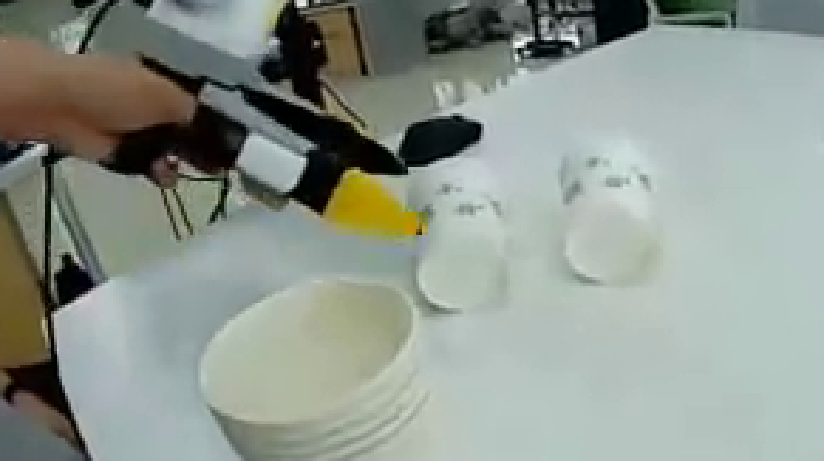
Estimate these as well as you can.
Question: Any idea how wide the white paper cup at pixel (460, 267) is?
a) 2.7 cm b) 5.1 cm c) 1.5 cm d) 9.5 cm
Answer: b

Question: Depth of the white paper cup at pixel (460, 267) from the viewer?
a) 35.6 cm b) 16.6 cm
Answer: a

